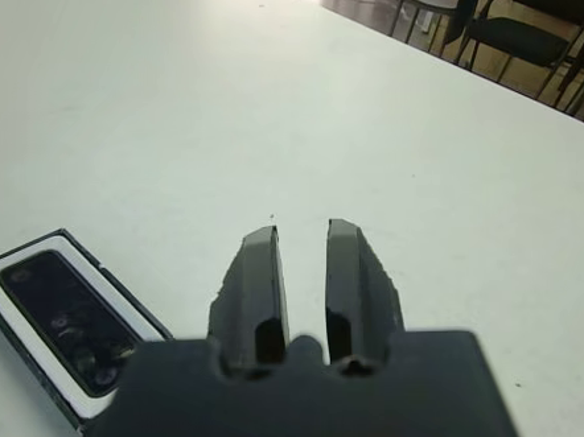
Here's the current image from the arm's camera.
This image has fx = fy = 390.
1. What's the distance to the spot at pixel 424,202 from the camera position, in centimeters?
approx. 31.0 centimeters
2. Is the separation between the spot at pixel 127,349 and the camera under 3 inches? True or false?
false
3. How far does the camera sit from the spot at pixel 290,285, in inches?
approx. 9.1 inches
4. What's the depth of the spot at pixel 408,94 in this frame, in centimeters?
approx. 46.8 centimeters
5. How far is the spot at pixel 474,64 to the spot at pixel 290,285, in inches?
approx. 99.5 inches
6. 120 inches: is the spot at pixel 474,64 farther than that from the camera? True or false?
false
